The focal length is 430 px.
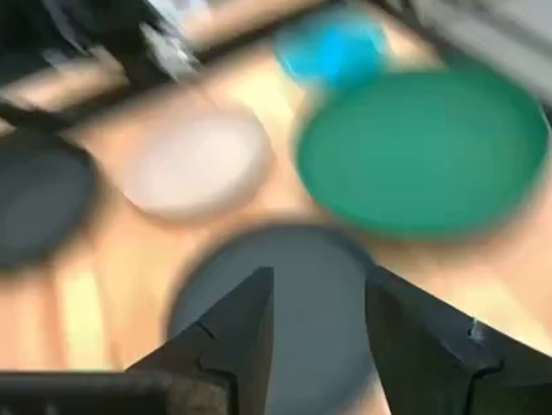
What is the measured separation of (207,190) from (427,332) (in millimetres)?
428

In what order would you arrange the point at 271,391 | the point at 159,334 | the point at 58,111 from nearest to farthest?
1. the point at 271,391
2. the point at 159,334
3. the point at 58,111

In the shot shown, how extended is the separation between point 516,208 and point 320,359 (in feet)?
0.669

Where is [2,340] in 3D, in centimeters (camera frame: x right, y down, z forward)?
(-27.3, 13.3, 42.5)

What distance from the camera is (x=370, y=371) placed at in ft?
1.095

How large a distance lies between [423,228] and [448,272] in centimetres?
4.3

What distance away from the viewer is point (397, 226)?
1.248 feet

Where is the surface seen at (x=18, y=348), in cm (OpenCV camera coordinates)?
(-25.1, 13.7, 41.5)

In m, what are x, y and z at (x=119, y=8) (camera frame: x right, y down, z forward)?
(-0.198, -0.252, 0.544)

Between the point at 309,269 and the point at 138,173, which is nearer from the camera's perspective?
the point at 309,269

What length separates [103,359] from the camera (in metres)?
0.389

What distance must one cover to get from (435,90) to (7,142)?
0.559m

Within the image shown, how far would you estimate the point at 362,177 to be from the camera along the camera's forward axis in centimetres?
43.7

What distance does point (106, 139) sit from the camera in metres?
0.583

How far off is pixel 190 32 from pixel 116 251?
1.250 ft

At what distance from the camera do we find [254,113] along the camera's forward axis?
0.548m

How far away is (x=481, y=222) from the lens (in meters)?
0.359

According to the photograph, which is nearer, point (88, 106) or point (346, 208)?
point (346, 208)

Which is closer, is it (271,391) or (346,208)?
(271,391)

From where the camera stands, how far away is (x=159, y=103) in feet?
1.984

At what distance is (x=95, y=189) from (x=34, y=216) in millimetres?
80

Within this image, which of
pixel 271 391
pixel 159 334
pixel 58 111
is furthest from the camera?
pixel 58 111

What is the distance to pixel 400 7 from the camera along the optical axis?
23.70 inches
